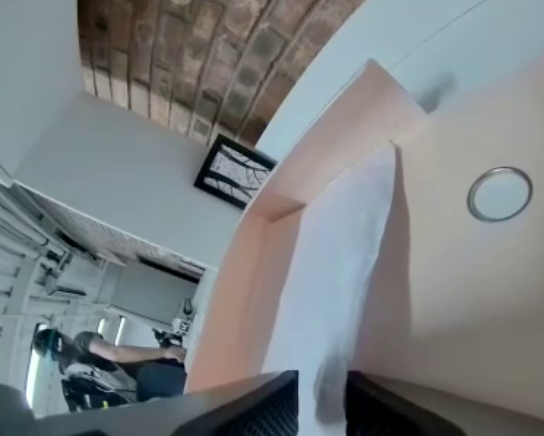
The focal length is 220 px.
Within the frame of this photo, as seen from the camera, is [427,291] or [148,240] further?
[148,240]

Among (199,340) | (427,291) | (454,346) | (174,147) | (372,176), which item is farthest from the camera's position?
(174,147)

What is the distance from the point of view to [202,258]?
42.3 centimetres

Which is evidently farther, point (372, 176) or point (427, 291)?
point (372, 176)

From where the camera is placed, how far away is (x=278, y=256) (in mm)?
236

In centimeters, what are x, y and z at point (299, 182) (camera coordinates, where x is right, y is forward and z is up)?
(2.5, 21.8, 3.5)

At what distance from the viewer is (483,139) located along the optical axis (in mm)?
85

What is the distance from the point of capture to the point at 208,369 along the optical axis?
0.176 metres

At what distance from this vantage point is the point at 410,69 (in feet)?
0.640

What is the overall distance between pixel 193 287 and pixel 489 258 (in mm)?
2499

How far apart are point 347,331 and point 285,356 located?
0.188ft

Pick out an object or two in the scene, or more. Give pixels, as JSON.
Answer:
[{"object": "small metal ring", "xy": [500, 192]}]

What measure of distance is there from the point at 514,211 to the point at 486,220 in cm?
1.2

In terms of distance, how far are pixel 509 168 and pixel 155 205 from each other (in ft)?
1.579

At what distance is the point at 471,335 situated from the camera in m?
0.051

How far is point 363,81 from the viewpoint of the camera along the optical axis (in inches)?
4.86

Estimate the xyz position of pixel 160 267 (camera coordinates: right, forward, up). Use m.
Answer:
(-1.185, 2.281, -0.466)

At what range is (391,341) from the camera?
0.081 m
